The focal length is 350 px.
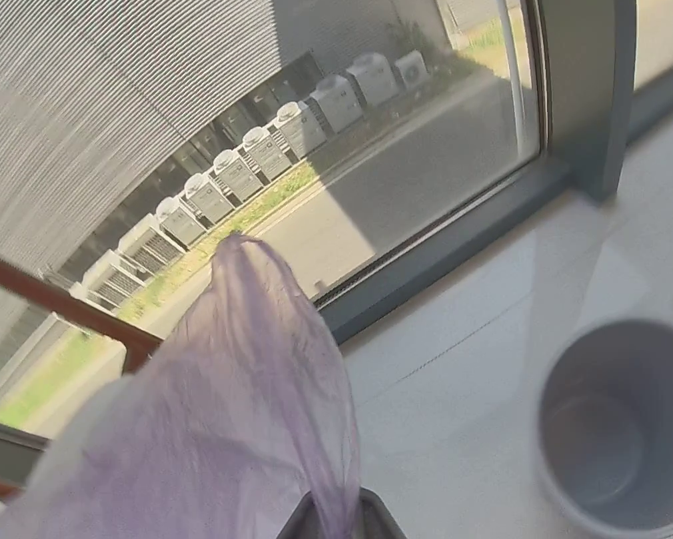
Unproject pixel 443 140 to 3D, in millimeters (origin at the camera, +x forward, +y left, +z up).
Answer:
(600, -191, 234)

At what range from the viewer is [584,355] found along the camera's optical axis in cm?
34.2

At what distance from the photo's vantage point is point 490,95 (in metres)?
0.569

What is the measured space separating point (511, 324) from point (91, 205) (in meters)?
0.712

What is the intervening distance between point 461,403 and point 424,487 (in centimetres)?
15.5

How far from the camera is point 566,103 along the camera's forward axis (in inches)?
21.23

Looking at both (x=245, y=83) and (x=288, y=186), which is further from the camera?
(x=288, y=186)

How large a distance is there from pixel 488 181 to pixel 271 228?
456 mm

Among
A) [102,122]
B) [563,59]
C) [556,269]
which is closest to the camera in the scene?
[102,122]

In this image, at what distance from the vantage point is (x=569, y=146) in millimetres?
603

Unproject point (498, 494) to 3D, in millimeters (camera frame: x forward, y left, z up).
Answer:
(435, -253, -338)

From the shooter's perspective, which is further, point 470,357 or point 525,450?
point 470,357

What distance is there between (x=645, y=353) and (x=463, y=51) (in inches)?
19.83

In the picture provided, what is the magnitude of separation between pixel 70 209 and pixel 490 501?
77.1 cm

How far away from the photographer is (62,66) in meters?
0.319

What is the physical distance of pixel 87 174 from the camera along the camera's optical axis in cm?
41.4

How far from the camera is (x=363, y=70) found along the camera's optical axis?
0.475 metres

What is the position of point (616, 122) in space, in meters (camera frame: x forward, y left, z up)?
(0.474, -0.467, 0.261)

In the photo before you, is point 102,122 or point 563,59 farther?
point 563,59

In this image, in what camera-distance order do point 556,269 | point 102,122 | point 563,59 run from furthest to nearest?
point 556,269 → point 563,59 → point 102,122

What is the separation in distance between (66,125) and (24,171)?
0.090 m

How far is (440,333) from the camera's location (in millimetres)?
630

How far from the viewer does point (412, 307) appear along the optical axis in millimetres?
687
